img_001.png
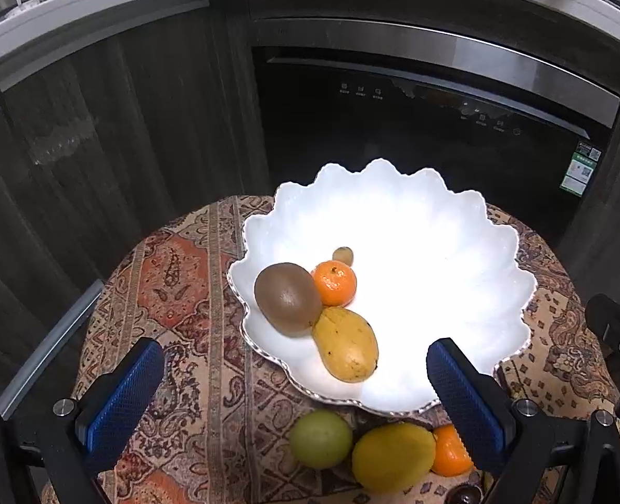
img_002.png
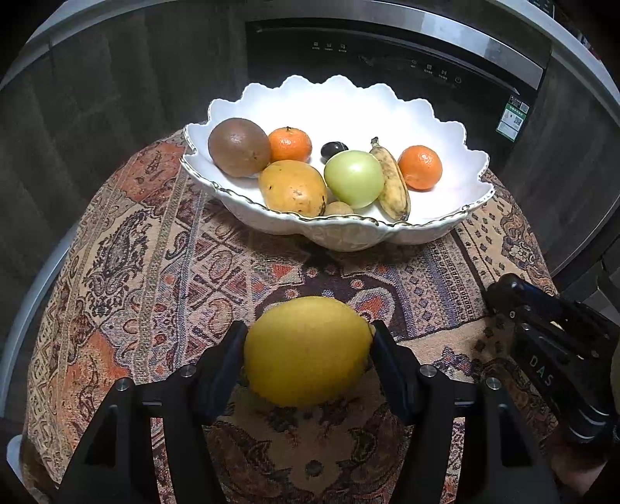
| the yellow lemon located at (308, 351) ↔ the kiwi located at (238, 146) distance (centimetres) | 15.9 |
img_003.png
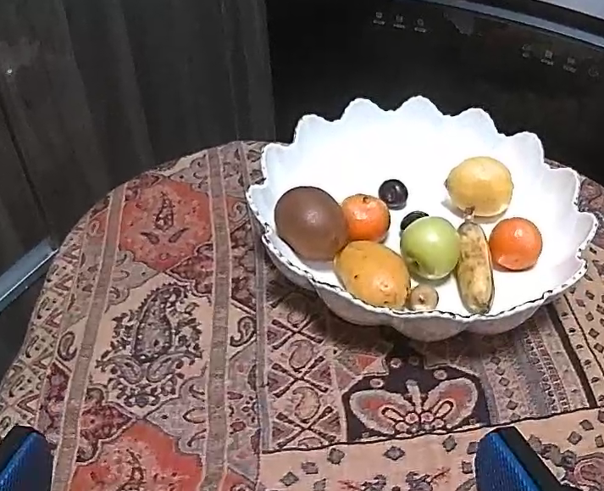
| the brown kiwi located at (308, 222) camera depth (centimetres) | 39.1 |
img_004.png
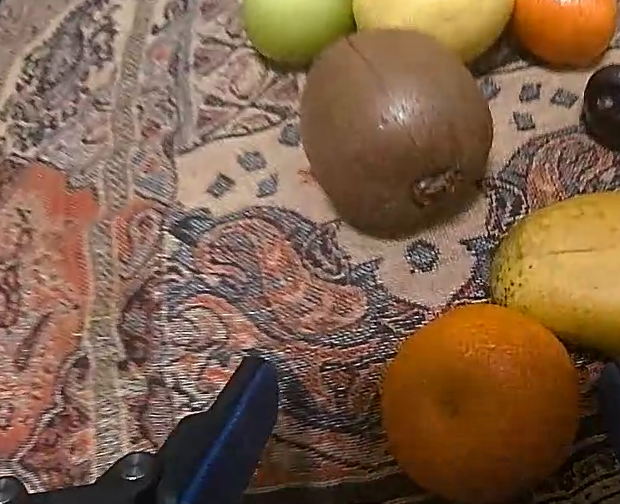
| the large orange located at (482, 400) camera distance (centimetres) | 10.0 |
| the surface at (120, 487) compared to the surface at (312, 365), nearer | surface at (120, 487) |
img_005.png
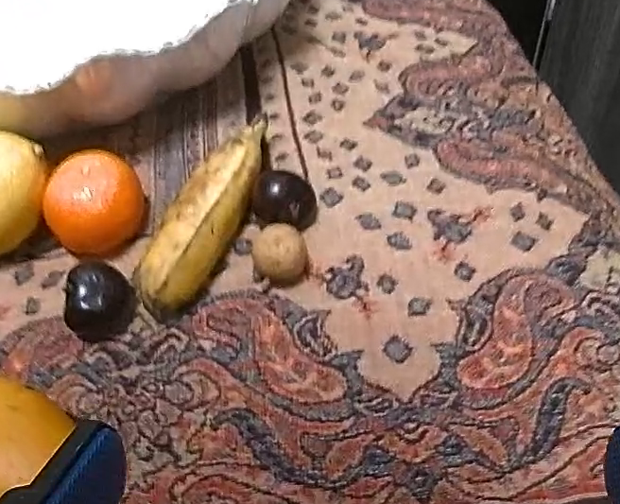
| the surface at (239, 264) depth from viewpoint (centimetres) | 24.1 |
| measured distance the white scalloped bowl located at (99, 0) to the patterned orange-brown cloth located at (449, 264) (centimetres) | 32.9 |
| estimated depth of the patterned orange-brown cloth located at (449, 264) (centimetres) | 23.3 |
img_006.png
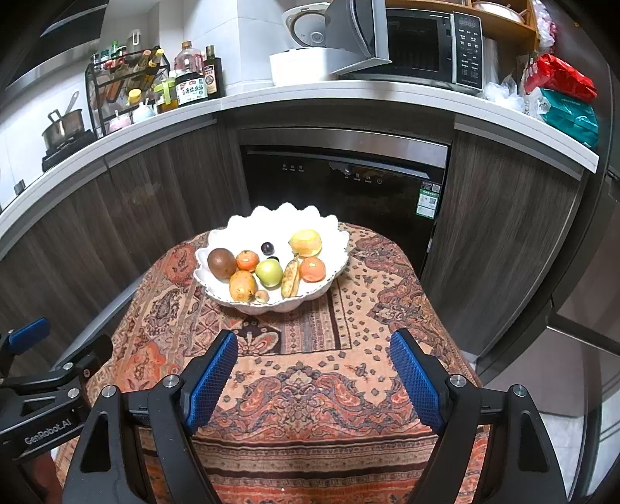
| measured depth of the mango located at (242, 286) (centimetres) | 38.2 |
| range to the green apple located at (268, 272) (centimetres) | 39.5 |
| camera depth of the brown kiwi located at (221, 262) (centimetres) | 40.4 |
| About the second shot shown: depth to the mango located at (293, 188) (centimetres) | 16.0 |
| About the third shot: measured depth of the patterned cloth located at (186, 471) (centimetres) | 30.0 |
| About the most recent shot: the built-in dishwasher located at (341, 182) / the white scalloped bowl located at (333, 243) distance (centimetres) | 20.9 |
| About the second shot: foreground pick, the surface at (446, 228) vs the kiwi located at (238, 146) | surface at (446, 228) |
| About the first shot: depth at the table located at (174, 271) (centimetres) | 35.8 |
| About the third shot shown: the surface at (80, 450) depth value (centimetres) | 30.7 |
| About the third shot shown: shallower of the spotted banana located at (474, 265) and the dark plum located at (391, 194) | spotted banana |
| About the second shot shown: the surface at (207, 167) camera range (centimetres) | 17.0 |
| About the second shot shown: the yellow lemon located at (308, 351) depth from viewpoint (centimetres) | 8.6 |
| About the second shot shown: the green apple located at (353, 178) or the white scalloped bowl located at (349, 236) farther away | green apple |
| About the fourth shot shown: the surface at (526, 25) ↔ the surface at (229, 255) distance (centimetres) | 13.5 |
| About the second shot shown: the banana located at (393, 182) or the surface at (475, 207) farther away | banana located at (393, 182) |
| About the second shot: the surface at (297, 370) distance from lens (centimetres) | 8.6 |
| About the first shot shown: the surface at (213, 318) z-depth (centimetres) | 31.4 |
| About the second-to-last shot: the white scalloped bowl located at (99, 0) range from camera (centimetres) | 38.9 |
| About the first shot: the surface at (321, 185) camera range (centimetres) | 36.1 |
